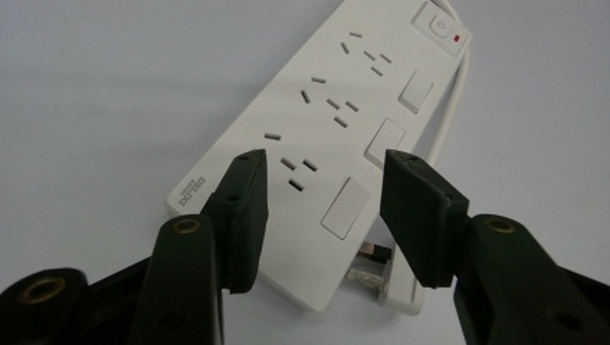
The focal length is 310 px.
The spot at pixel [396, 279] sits 141 mm from the camera.
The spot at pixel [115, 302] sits 64 mm from the camera.
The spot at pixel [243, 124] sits 152 mm from the camera.
